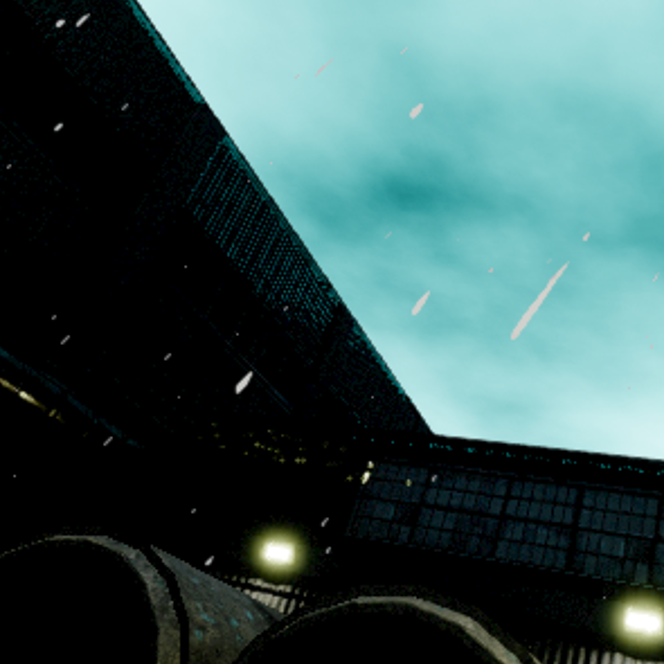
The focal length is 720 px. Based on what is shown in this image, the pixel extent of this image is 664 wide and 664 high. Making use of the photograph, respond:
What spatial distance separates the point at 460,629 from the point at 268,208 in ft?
61.5

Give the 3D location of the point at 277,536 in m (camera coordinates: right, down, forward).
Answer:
(-0.87, 3.51, 12.56)

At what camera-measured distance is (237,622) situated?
15.1ft

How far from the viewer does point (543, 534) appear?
10.7 m

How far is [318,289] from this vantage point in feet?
77.0

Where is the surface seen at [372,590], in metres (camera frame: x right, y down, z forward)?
(0.22, 1.35, 3.71)

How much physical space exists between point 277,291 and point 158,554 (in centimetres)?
1742

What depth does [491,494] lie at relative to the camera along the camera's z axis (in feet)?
37.6

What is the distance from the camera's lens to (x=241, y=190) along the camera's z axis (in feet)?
66.4

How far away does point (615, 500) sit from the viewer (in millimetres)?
10454

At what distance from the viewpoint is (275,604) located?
39.0ft

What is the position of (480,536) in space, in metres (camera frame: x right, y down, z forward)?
(2.37, 3.27, 11.12)

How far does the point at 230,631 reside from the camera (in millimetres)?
4449

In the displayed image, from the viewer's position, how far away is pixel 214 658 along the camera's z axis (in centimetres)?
416
